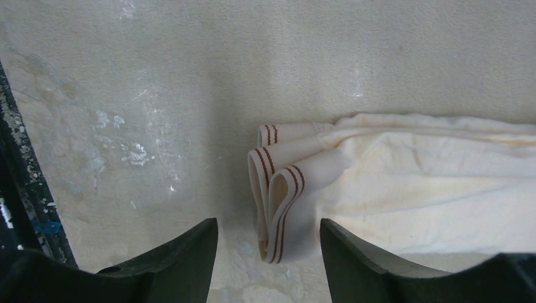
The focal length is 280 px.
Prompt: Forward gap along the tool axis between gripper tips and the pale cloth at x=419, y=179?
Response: about 2.0 cm

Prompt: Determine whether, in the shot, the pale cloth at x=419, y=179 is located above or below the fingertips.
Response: above

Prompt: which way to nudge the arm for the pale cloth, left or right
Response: right

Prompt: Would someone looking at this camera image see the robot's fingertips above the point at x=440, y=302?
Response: yes

